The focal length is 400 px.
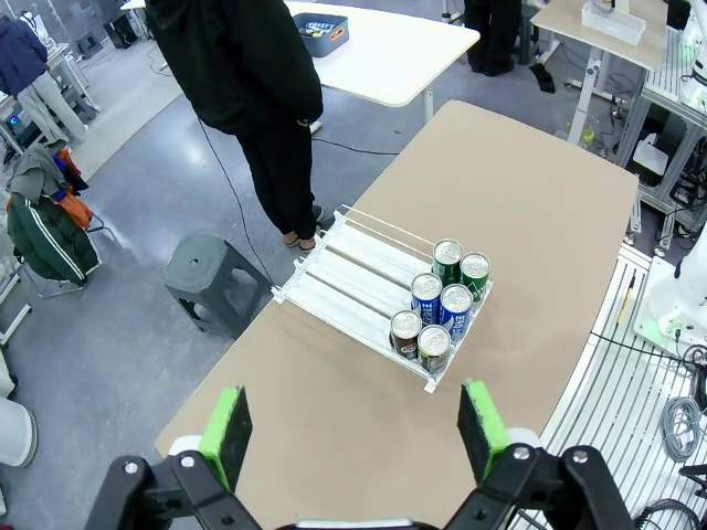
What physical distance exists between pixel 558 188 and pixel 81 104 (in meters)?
4.323

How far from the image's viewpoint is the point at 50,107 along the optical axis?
2648 millimetres

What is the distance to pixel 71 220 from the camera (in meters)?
1.860

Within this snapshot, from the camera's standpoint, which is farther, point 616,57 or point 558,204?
point 616,57

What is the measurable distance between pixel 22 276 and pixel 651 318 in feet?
11.789

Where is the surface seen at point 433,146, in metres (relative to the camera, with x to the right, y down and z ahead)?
(0.204, -0.316, 0.993)

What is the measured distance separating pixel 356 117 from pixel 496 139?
5.496 feet

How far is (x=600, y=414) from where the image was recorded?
0.713 metres

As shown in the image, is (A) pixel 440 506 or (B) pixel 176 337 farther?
(B) pixel 176 337

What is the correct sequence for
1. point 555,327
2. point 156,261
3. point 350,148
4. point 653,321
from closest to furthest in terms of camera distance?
1. point 555,327
2. point 653,321
3. point 156,261
4. point 350,148

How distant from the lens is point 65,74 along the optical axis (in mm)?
3053

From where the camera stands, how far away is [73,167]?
6.355 ft

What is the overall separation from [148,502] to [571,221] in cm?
93.5

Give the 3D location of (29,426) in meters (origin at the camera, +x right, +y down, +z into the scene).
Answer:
(-1.835, 0.897, 1.545)

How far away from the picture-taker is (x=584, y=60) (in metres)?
2.573

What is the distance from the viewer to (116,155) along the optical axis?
2811 millimetres

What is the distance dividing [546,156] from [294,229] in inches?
47.22

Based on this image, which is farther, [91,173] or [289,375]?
[91,173]

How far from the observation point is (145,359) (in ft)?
5.887

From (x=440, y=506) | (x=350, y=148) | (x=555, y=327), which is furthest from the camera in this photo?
(x=350, y=148)

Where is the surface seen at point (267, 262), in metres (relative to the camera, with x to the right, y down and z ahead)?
(-0.451, -0.026, 2.005)

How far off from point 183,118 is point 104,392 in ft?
7.155

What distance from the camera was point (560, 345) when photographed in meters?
0.686
